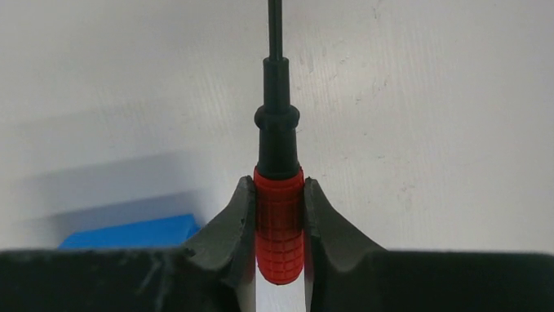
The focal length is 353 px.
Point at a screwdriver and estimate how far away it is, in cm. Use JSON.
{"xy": [278, 223], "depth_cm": 12.9}
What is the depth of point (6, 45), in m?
0.303
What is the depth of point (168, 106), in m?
0.330
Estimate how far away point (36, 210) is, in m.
0.345
